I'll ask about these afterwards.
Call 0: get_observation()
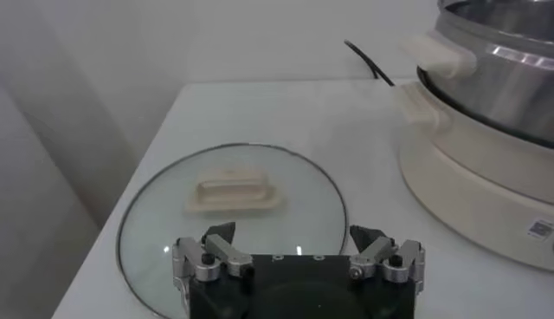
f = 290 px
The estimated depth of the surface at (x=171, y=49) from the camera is 60.2 cm.
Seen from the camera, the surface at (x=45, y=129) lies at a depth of 70.3 cm.
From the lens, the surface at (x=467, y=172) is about 28.8 cm away.
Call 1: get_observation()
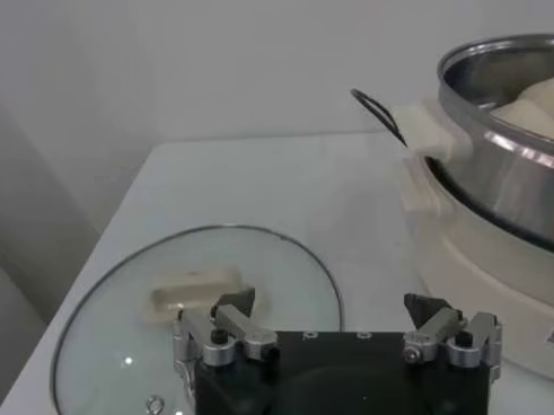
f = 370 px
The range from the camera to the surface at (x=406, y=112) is 29.9 cm.
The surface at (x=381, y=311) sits 37.4 cm from the camera.
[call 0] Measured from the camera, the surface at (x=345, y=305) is 12.1 cm away.
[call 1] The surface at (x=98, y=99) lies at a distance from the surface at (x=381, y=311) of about 56.1 cm.
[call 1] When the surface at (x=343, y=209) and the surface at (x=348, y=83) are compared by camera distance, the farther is the surface at (x=348, y=83).
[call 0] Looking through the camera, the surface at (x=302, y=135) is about 48.8 cm away.
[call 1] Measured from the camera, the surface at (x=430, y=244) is 35.1 cm away.
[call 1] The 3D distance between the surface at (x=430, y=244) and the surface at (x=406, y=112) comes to 13.3 cm.
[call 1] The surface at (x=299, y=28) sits 56.8 cm from the camera.
